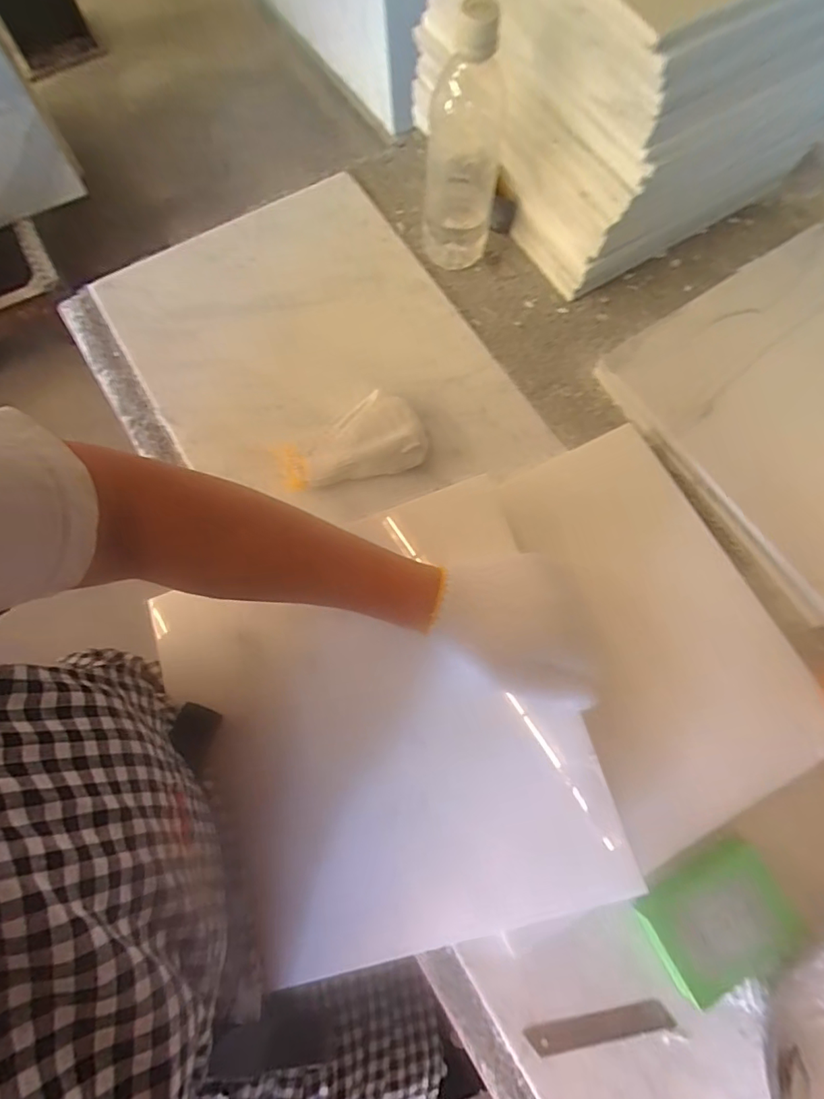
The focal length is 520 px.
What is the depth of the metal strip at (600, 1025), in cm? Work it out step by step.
Edge pixels: (529, 1043), (669, 1013)
Real size ≈ 9.9 cm
Size in the image = sqrt((669 - 529)^2 + (1043 - 1013)^2) = 143 px
Depth = focal length * real size / size in the image = 520 * 9.9 / 143 = 36.0 cm
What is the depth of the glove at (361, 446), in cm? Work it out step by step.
Edge pixels: (279, 473), (421, 420)
Real size ≈ 13.6 cm
Size in the image = sqrt((421 - 279)^2 + (473 - 420)^2) = 152 px
Depth = focal length * real size / size in the image = 520 * 13.6 / 152 = 46.5 cm
